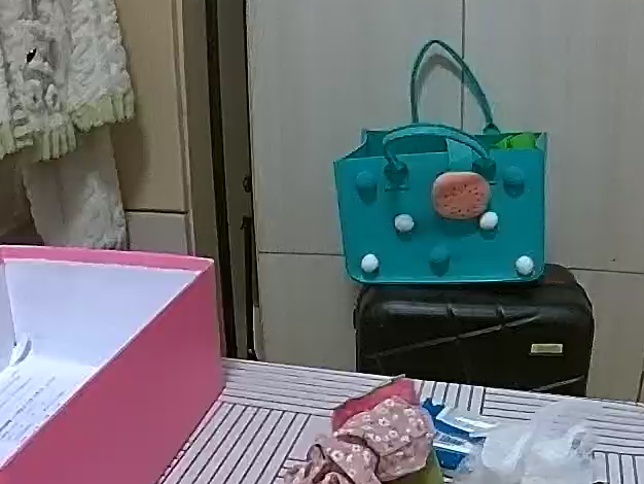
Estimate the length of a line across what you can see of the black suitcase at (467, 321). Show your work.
True size: about 35.4 cm
Endpoints: (354, 313), (594, 332)
Size in the image = sqrt((594 - 354)^2 + (332 - 313)^2) = 241 px
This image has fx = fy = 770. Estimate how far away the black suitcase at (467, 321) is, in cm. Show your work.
Distance from the camera = focal length * true size / size in the image = 770 * 35.4 / 241 = 113.1 cm
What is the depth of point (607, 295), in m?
1.279
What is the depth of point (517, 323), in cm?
108.6
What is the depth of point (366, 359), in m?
1.149
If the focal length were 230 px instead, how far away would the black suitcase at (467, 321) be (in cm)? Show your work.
Distance from the camera = focal length * true size / size in the image = 230 * 35.4 / 241 = 33.8 cm
